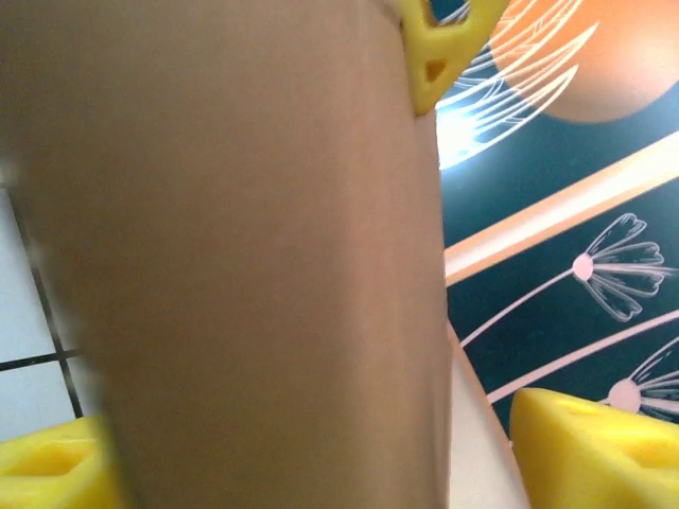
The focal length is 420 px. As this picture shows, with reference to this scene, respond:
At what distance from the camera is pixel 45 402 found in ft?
0.638

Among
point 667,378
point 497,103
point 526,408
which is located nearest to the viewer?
point 526,408

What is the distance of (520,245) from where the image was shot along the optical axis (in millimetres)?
499

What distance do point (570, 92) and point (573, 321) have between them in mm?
266

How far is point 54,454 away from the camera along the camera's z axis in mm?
72

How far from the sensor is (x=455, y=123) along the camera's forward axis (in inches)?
20.97

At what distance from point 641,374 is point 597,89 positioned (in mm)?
321

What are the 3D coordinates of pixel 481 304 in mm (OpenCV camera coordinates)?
(174, 56, 513)

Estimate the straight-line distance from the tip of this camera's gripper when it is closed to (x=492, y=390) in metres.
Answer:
0.468

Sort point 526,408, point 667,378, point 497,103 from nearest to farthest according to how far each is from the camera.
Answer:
1. point 526,408
2. point 667,378
3. point 497,103

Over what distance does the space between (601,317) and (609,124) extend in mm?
217

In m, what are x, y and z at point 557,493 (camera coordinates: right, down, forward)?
(0.041, 0.044, 0.078)

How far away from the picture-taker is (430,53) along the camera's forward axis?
89 millimetres

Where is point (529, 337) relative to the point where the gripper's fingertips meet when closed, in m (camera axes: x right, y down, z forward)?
(0.223, 0.059, 0.399)

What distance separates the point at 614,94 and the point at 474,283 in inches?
10.35

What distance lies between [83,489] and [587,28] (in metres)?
0.608

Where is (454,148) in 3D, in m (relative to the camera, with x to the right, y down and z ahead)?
(0.147, -0.140, 0.532)

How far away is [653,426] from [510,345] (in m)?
0.461

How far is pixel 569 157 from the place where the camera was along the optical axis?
482mm

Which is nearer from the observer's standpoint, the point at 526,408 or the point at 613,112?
the point at 526,408

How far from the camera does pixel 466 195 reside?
0.525m

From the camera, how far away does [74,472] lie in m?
0.064

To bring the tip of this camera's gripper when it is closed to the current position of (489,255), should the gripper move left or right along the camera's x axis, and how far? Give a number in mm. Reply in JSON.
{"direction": "right", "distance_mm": 182}

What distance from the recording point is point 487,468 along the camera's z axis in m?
0.504

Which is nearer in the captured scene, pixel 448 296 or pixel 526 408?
pixel 526 408

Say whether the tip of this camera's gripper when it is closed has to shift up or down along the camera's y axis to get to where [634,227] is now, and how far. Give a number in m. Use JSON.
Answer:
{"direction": "up", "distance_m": 0.069}

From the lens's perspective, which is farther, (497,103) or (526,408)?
(497,103)
